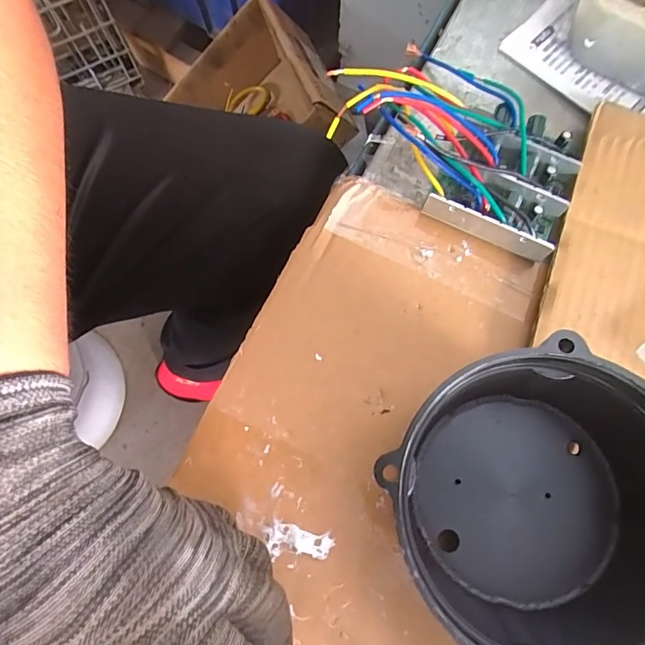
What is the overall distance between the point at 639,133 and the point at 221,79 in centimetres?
58.8

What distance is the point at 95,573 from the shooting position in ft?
0.520

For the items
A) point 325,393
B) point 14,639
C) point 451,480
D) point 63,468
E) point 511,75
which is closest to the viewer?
point 14,639

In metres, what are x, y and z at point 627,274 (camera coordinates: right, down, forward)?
(0.190, -0.030, 0.283)

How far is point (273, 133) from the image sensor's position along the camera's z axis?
38.2 centimetres

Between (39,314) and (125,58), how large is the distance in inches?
27.93

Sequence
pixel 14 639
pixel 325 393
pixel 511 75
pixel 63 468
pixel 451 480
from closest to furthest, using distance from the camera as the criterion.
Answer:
pixel 14 639 < pixel 63 468 < pixel 451 480 < pixel 325 393 < pixel 511 75

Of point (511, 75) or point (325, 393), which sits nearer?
point (325, 393)

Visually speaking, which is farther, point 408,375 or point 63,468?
point 408,375

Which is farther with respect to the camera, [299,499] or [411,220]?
[411,220]

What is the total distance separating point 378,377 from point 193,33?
85.4cm

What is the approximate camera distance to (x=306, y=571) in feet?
0.824

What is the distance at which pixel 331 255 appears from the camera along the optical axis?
0.964 ft

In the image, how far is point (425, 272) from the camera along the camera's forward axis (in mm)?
295

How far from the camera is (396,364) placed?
0.278 metres

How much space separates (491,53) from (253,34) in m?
0.429

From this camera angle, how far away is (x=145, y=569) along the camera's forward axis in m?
0.164

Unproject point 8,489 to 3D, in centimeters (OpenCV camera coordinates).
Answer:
(-11.2, 6.0, 16.2)

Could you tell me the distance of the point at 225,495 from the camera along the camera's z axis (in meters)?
0.257

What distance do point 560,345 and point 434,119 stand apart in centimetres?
16.8

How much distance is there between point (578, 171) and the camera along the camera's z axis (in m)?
0.301

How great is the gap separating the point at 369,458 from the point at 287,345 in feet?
0.272

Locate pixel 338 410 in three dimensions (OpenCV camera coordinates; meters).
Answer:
(0.010, 0.053, 0.272)
